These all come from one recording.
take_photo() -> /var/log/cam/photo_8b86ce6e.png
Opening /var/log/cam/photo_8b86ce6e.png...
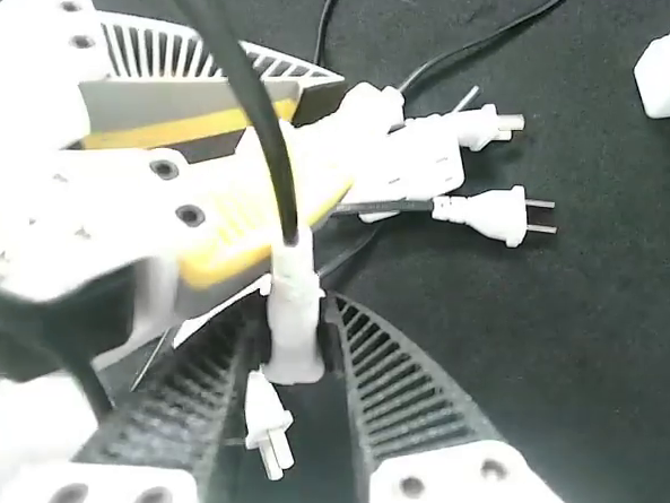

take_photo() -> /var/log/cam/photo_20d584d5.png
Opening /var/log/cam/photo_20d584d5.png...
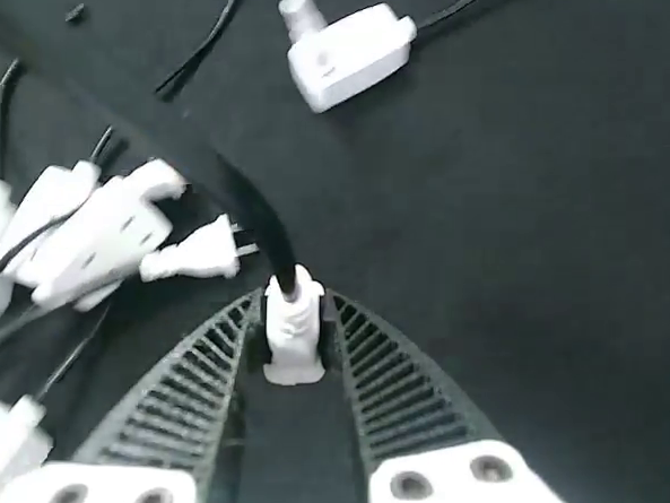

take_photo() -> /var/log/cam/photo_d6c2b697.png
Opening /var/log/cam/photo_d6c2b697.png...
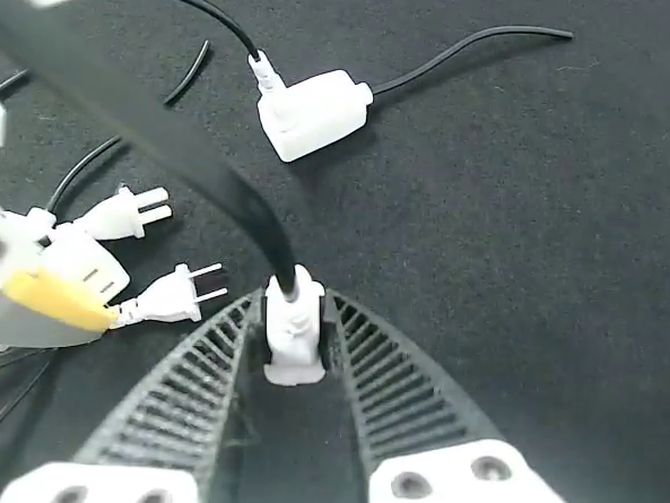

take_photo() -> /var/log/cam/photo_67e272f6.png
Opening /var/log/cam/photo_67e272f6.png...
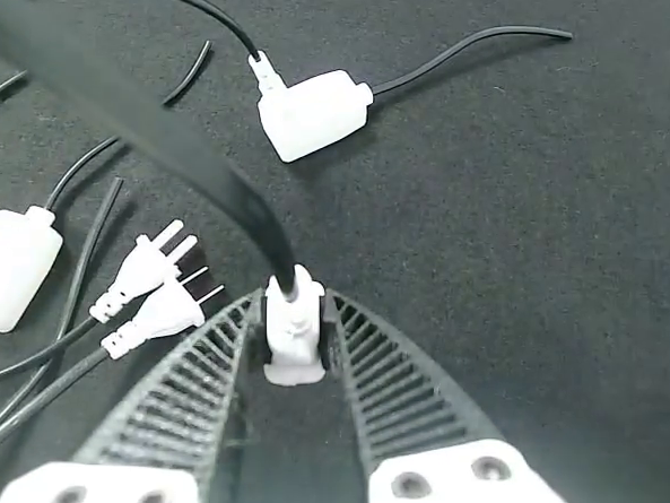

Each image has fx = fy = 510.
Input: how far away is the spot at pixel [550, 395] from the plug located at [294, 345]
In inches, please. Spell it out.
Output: Five inches
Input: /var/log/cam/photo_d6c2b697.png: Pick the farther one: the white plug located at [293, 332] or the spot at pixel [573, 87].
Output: The spot at pixel [573, 87]
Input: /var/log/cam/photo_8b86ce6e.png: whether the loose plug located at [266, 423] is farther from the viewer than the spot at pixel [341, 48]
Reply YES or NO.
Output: NO
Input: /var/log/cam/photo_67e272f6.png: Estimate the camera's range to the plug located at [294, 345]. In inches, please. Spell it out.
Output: Five inches
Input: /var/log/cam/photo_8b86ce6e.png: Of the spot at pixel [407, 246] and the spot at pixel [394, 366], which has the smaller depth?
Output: The spot at pixel [394, 366]
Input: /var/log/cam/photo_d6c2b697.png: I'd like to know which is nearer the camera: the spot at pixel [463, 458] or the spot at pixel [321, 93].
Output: The spot at pixel [463, 458]
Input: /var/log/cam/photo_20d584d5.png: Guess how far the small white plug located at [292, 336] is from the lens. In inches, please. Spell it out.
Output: Five inches
